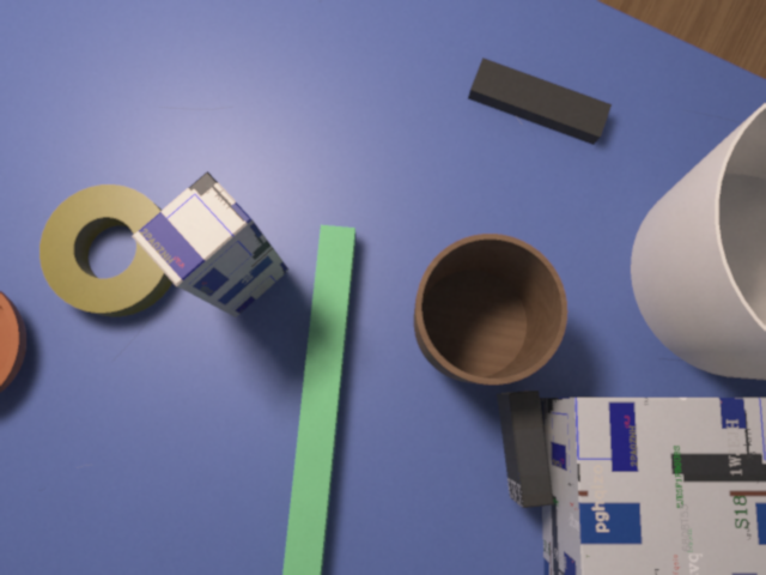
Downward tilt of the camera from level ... 81 degrees
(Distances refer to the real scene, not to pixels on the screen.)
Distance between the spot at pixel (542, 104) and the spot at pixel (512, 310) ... 111 millimetres
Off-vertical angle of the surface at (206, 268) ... 1 degree
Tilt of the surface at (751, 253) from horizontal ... 0 degrees
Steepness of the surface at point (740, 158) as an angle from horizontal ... 86 degrees
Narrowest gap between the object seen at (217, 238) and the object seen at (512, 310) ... 68 millimetres
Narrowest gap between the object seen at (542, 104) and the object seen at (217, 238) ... 136 millimetres
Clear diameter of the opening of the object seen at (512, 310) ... 61 millimetres
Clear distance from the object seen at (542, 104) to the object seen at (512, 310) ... 85 millimetres
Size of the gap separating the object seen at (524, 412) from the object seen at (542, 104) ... 140 millimetres
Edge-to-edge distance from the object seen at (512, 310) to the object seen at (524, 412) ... 6 millimetres
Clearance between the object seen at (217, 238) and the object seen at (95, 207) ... 15 millimetres
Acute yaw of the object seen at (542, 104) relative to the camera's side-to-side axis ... 21 degrees
